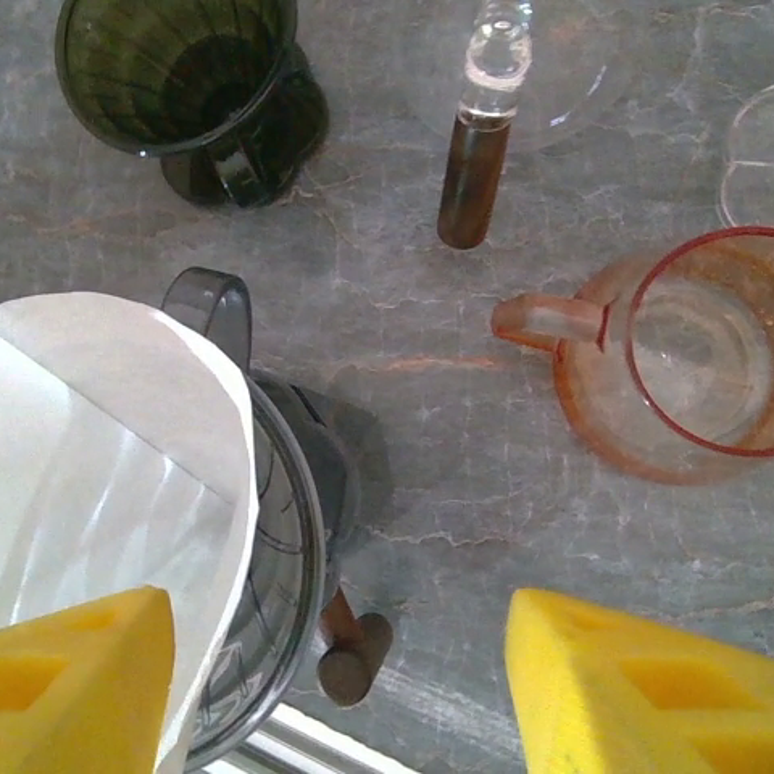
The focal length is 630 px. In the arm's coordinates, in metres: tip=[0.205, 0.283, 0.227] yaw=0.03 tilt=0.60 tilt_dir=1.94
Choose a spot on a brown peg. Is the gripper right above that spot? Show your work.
Brown peg: pixel (349, 645)
Spot straight below the gripper: (440, 500)
Offset right in the picture ≈ -0.028 m
Offset up in the picture ≈ -0.045 m
Picture right, in the arm's axes = (cos(yaw), sin(yaw)) = (cos(0.03), sin(0.03)) = (1.000, 0.030)
Picture up, in the arm's axes = (-sin(yaw), cos(yaw)) = (-0.030, 1.000)
Move = offset right * picture right + offset up * picture up = -0.028 * (1.000, 0.030) + (-0.045) * (-0.030, 1.000) = (-0.027, -0.046) m
New position = tip + move = (0.205, 0.283) + (-0.027, -0.046) = (0.178, 0.237) m
Length of the move = sqrt((-0.027)^2 + (-0.046)^2) = 0.053 m
Lined up (within 0.02 m)? 0.053 >= 0.02, so no
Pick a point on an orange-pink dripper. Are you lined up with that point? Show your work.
Orange-pink dripper: pixel (719, 355)
Spot straight below the gripper: (440, 500)
Offset right in the picture ≈ 0.125 m
Offset up in the picture ≈ 0.065 m
Picture right, in the arm's axes = (cos(yaw), sin(yaw)) = (cos(0.03), sin(0.03)) = (1.000, 0.030)
Picture up, in the arm's axes = (-sin(yaw), cos(yaw)) = (-0.030, 1.000)
Move = offset right * picture right + offset up * picture up = 0.125 * (1.000, 0.030) + 0.065 * (-0.030, 1.000) = (0.123, 0.069) m
New position = tip + move = (0.205, 0.283) + (0.123, 0.069) = (0.328, 0.352) m
Length of the move = sqrt(0.123^2 + 0.069^2) = 0.141 m
Lined up (within 0.02 m)? 0.141 >= 0.02, so no
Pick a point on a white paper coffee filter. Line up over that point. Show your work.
White paper coffee filter: pixel (74, 468)
Spot straight below the gripper: (440, 500)
Offset right in the picture ≈ -0.083 m
Offset up in the picture ≈ 0.021 m
Picture right, in the arm's axes = (cos(yaw), sin(yaw)) = (cos(0.03), sin(0.03)) = (1.000, 0.030)
Picture up, in the arm's axes = (-sin(yaw), cos(yaw)) = (-0.030, 1.000)
Move = offset right * picture right + offset up * picture up = -0.083 * (1.000, 0.030) + 0.021 * (-0.030, 1.000) = (-0.084, 0.019) m
New position = tip + move = (0.205, 0.283) + (-0.084, 0.019) = (0.121, 0.302) m
Length of the move = sqrt((-0.084)^2 + 0.019^2) = 0.086 m
Lined up to begin with (within 0.02 m)? 0.086 >= 0.02, so no
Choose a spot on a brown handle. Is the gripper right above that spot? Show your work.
Brown handle: pixel (474, 153)
Spot straight below the gripper: (440, 500)
Offset right in the picture ≈ 0.021 m
Offset up in the picture ≈ 0.132 m
Picture right, in the arm's axes = (cos(yaw), sin(yaw)) = (cos(0.03), sin(0.03)) = (1.000, 0.030)
Picture up, in the arm's axes = (-sin(yaw), cos(yaw)) = (-0.030, 1.000)
Move = offset right * picture right + offset up * picture up = 0.021 * (1.000, 0.030) + 0.132 * (-0.030, 1.000) = (0.017, 0.133) m
New position = tip + move = (0.205, 0.283) + (0.017, 0.133) = (0.222, 0.416) m
Length of the move = sqrt(0.017^2 + 0.133^2) = 0.134 m
Lined up (within 0.02 m)? 0.134 >= 0.02, so no
